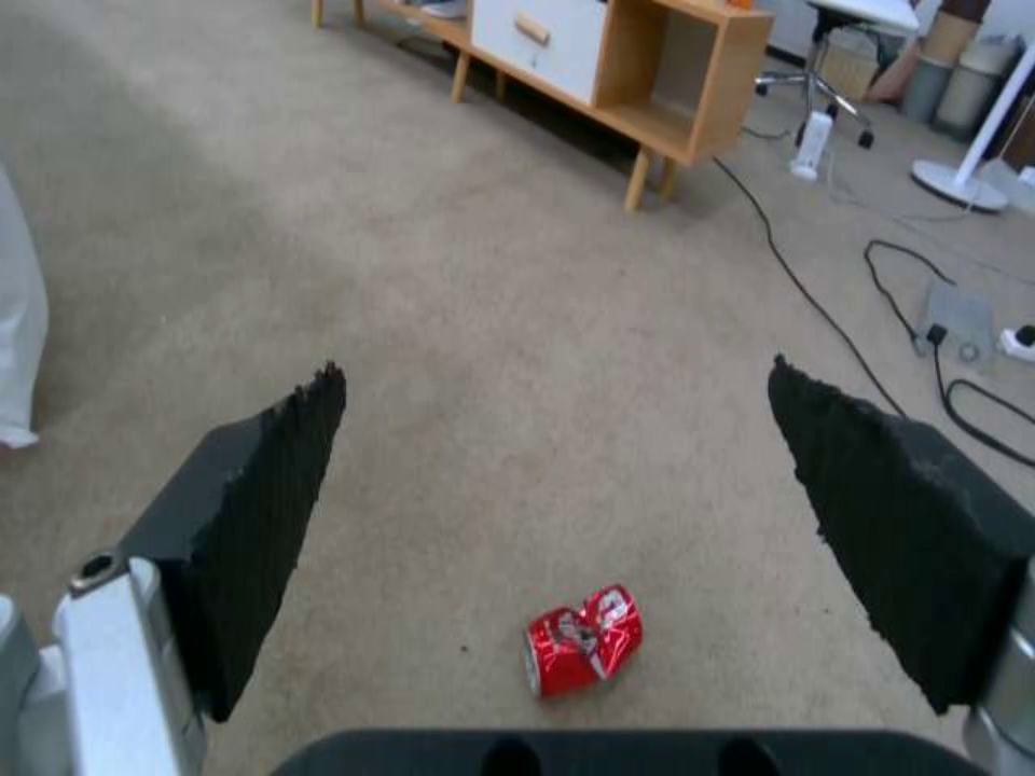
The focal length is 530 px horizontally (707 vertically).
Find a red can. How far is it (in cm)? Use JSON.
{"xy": [583, 652], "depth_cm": 53.0}
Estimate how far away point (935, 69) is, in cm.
276.0
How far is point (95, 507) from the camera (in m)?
0.594
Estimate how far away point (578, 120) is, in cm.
178.8
